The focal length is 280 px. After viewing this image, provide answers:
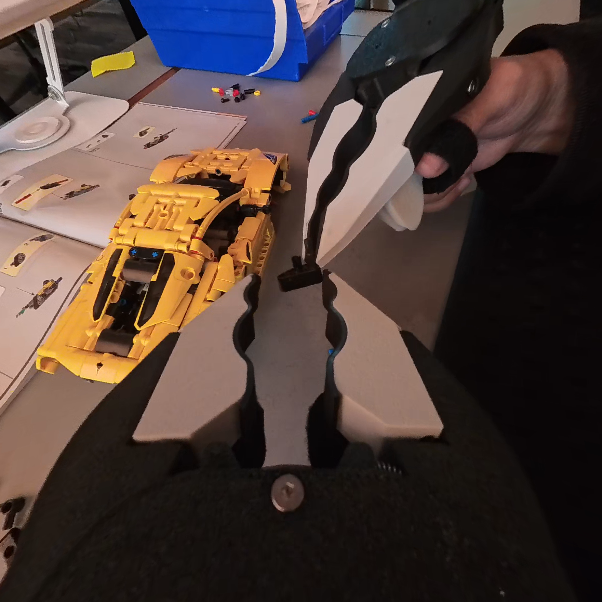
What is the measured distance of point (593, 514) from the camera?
137mm

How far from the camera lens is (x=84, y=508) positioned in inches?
1.96

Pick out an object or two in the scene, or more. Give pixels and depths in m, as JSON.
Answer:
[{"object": "blue plastic bin", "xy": [236, 27], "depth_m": 0.381}, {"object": "grey counter", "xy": [392, 293], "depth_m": 0.228}]

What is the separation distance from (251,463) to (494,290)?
20.5cm

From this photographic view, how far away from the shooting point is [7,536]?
15.7 centimetres

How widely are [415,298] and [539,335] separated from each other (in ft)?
0.260

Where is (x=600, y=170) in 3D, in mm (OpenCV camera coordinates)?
(214, -93, 202)

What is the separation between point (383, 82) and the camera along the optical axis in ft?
0.508

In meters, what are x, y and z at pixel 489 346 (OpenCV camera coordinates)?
(0.122, 0.030, 0.182)

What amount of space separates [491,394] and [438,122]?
0.498 ft

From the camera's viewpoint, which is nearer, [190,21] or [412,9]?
[412,9]

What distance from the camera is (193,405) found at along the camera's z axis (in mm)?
68

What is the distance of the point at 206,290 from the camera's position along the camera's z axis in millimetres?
185

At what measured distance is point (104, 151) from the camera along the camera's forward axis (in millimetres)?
351

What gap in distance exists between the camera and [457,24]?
0.127 meters

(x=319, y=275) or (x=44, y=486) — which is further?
(x=319, y=275)

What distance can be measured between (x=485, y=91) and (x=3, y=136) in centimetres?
59.5

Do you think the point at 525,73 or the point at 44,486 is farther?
the point at 525,73
